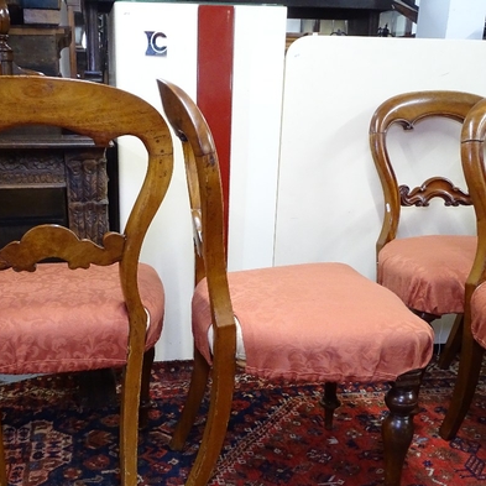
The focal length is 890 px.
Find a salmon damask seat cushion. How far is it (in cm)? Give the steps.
Position in the image: (318, 325)
Edge pixels: (194, 306), (432, 343)
Size in the image = sqrt((432 - 194)^2 + (343 - 306)^2) = 241 px
True size: about 46.4 cm
Depth = focal length * true size / size in the image = 890 * 46.4 / 241 = 171.4 cm
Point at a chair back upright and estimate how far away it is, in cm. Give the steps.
Position in the image: (204, 210)
Edge pixels: (174, 84), (231, 361)
Size in the image = sqrt((231 - 174)^2 + (361 - 84)^2) = 283 px
True size: about 53.4 cm
Depth = focal length * true size / size in the image = 890 * 53.4 / 283 = 167.9 cm
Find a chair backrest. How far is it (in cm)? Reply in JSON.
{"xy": [37, 108], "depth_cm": 150.9}
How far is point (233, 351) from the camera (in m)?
1.740
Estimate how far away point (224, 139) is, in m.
2.391
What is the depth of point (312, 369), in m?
1.713
